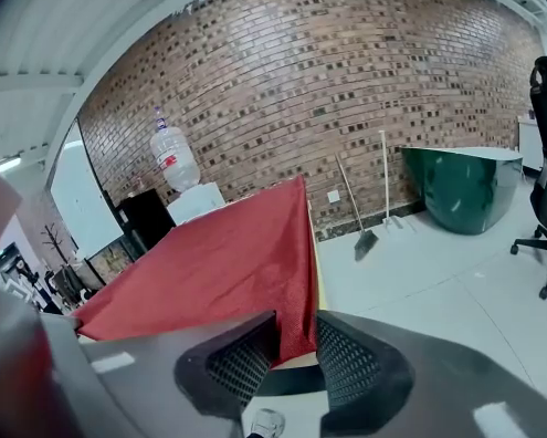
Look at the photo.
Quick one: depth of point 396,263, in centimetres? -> 91.8 centimetres.
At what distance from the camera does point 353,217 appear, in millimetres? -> 1392 millimetres.
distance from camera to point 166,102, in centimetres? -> 116.2 centimetres.
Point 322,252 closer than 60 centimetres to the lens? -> No.
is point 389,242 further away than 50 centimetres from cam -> Yes.
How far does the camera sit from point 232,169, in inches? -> 53.3 inches.
